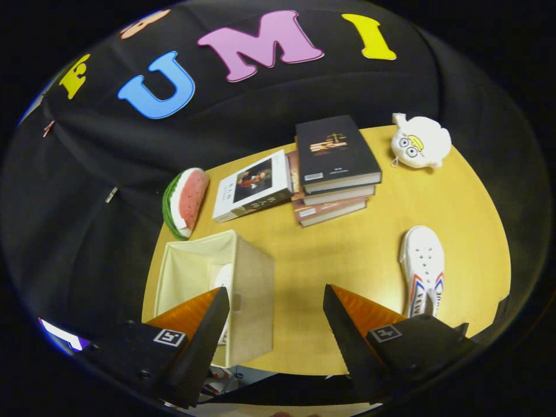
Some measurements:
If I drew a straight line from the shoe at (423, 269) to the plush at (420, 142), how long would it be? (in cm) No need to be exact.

Approx. 36 cm

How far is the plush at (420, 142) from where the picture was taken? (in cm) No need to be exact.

Approx. 36 cm

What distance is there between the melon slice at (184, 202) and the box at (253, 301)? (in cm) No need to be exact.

Approx. 44 cm

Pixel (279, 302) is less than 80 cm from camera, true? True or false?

True

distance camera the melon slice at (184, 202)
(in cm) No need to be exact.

Approx. 58 cm

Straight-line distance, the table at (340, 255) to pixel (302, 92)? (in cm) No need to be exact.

Approx. 66 cm

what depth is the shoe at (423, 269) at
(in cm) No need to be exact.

Approx. 25 cm

